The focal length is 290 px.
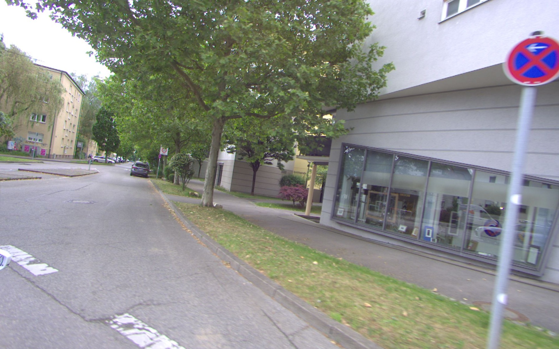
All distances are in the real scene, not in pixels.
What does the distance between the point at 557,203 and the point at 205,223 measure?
9.12 m

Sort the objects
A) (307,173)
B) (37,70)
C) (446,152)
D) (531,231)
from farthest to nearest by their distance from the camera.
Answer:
1. (37,70)
2. (307,173)
3. (446,152)
4. (531,231)

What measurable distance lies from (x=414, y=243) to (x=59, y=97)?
45.9 meters

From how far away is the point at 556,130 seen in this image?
7.67 meters

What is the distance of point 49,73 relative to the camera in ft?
120

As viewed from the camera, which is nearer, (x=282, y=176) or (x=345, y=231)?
(x=345, y=231)

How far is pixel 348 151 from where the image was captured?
12.6 metres

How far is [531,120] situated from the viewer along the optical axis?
95.2 inches

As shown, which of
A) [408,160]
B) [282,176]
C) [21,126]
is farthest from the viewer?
[21,126]

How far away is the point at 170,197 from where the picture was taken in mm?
14782

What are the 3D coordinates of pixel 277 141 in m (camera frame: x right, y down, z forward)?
(-0.14, -1.81, 13.33)

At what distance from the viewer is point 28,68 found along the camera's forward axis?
1380 inches

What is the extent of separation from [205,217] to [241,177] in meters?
20.0

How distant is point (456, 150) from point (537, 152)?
6.46ft

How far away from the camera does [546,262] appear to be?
7.30m

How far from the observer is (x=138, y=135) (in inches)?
1423

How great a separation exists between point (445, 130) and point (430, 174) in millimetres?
1540

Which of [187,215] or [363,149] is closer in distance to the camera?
[187,215]

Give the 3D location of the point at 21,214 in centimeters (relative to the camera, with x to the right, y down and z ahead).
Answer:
(-585, 70, 649)

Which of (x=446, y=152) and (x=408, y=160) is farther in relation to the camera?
(x=408, y=160)

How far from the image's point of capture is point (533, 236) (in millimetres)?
7768

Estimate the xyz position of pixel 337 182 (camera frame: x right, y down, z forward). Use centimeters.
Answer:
(246, 2, 1252)

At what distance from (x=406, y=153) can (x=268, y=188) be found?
67.4 feet
